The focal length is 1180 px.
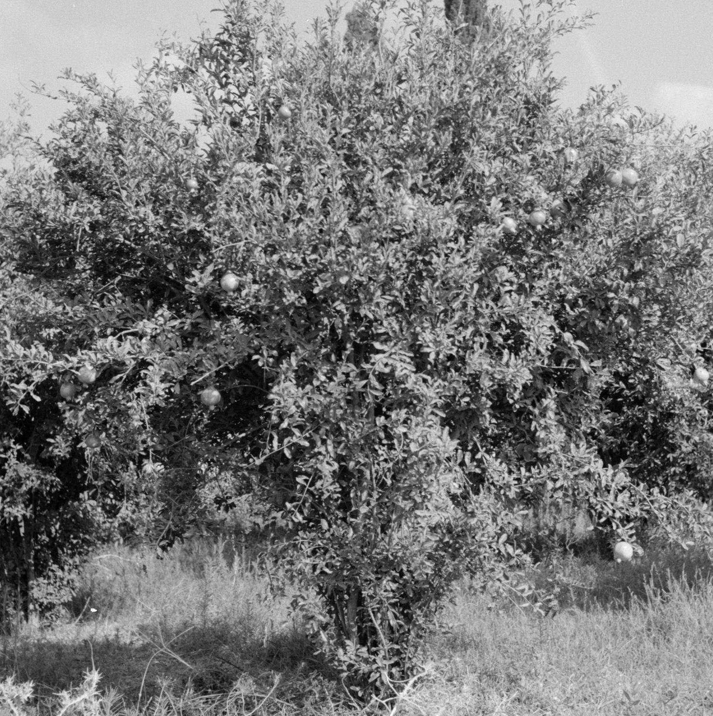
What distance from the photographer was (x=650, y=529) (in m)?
6.18

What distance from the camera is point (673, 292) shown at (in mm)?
5749

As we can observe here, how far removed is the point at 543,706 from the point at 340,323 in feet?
7.51

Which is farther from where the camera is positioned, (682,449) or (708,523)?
(682,449)

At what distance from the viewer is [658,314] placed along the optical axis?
226 inches

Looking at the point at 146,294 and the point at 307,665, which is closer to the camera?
the point at 146,294

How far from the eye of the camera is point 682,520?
6.05 m

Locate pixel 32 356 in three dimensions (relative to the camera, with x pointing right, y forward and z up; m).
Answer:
(-1.45, 5.39, 0.01)

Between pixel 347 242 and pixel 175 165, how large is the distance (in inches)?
42.4

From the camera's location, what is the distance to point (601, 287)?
5.65m

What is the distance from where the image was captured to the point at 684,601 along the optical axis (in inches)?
312

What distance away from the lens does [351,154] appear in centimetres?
571

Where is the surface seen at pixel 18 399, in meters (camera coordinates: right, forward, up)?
(-1.55, 5.54, -0.18)

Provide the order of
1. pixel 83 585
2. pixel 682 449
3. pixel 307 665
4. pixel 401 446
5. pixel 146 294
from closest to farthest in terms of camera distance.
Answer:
pixel 401 446, pixel 146 294, pixel 307 665, pixel 682 449, pixel 83 585

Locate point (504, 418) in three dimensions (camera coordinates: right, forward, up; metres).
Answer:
(0.75, 5.94, -0.30)

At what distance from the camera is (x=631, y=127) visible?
19.4 ft

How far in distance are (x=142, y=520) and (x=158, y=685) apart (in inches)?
46.7

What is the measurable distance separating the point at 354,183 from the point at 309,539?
1.65 m

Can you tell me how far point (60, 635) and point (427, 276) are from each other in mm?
6049

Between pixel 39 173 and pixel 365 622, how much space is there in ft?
10.2

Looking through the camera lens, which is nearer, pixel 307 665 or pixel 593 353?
pixel 593 353

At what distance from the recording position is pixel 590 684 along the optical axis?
6.34 metres

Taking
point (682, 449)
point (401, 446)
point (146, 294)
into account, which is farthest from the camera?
point (682, 449)
